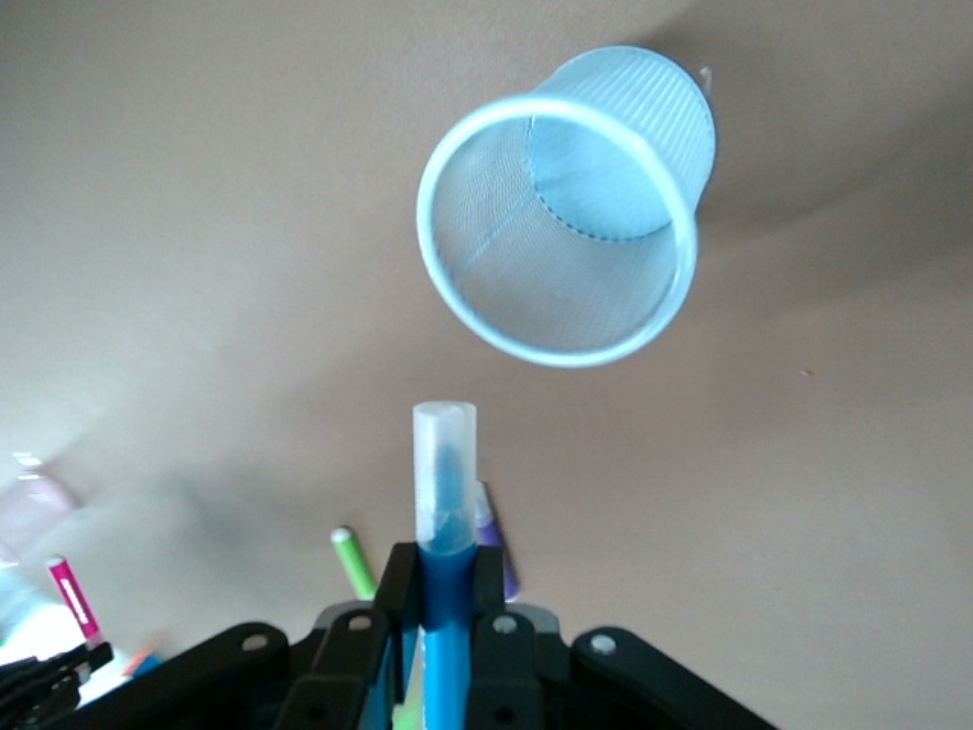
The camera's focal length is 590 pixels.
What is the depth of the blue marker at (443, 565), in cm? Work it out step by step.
Real size ≈ 1.2 cm
Opposite edges: (421, 565), (472, 565)
Size in the image = 472 − 421 = 51 px
Depth = focal length × real size ÷ size in the image = 590 × 1.2 ÷ 51 = 13.9 cm
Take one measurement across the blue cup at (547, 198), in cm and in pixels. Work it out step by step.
Real size ≈ 8.3 cm
Opposite edges: (423, 176), (695, 225)
Size in the image = √((695 − 423)² + (225 − 176)²) = 276 px
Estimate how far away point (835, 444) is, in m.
0.293
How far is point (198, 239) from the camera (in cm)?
39.5
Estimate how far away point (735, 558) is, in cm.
36.9
